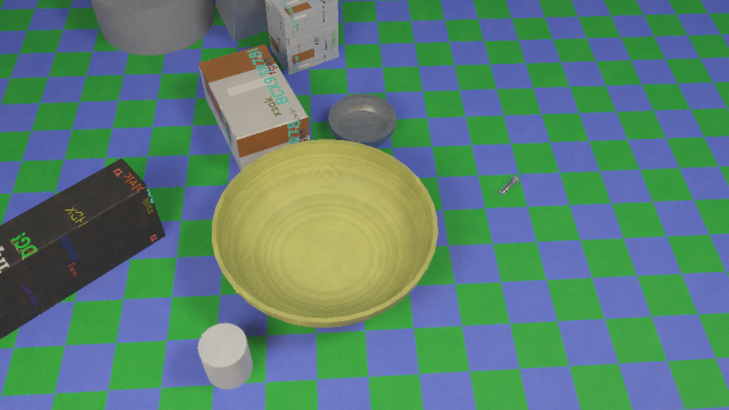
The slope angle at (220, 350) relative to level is 0°.
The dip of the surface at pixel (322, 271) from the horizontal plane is 0°.
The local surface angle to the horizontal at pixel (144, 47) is 90°.
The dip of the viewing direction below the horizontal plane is 52°.
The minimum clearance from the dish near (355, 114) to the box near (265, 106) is 2.1 cm.
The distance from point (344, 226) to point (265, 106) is 11.1 cm.
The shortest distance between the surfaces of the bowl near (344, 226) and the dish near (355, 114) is 3.3 cm.
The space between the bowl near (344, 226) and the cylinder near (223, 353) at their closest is 1.6 cm.
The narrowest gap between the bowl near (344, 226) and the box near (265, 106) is 2.3 cm.
